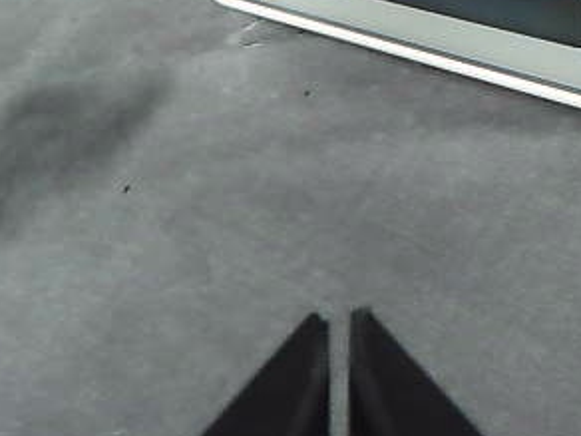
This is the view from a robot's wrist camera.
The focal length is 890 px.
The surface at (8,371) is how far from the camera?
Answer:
Approx. 0.508 meters
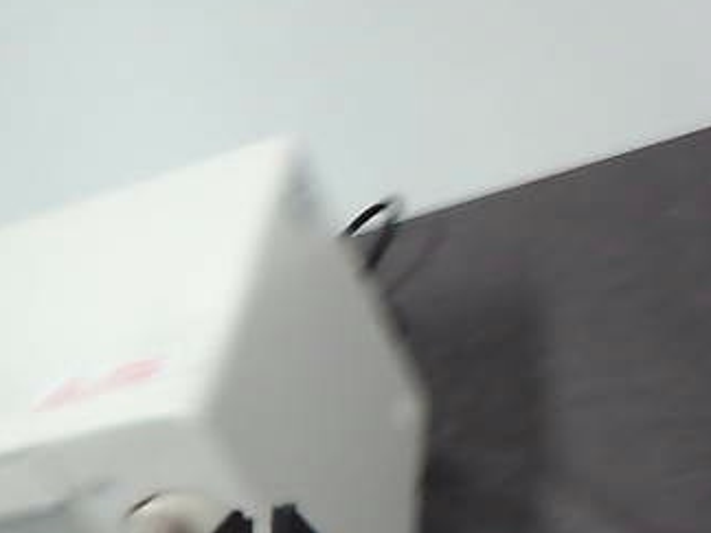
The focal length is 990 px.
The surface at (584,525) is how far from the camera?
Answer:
Approx. 0.476 meters
